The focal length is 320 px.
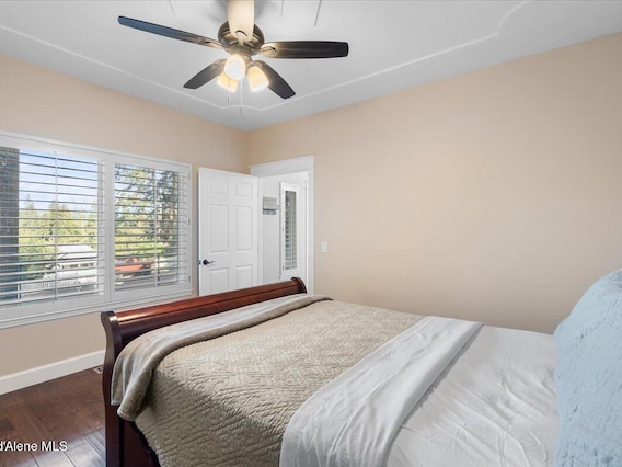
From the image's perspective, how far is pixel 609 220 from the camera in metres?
2.29

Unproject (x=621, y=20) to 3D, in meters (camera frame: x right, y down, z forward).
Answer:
(2.06, -1.41, 2.14)

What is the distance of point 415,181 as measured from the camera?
308 cm

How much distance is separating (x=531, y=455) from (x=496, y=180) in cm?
234

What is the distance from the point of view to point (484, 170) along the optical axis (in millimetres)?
2723

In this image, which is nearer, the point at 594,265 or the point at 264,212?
the point at 594,265

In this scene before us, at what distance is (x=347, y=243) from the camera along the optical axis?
353 centimetres

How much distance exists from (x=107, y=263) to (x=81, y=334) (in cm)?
69

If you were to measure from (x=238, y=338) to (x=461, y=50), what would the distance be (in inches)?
104

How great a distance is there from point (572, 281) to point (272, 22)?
285 centimetres

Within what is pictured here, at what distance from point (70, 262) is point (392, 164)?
3.16m

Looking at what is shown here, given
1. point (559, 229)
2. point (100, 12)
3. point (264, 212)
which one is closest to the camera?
point (100, 12)

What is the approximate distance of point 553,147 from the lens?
245 cm

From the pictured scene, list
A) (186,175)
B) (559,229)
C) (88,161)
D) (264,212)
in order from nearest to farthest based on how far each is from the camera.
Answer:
(559,229)
(88,161)
(186,175)
(264,212)

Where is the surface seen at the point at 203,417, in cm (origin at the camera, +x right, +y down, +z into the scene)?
(-39, 66, 113)

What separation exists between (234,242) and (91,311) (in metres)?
1.65

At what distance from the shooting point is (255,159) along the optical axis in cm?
437

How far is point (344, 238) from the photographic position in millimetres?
3554

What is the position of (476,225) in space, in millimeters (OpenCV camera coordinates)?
(1428, -72, 2757)

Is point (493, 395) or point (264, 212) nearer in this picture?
point (493, 395)

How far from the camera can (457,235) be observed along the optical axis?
2850 mm

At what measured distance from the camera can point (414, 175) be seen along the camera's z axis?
3.08 meters

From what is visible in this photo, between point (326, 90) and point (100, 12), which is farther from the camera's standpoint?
point (326, 90)
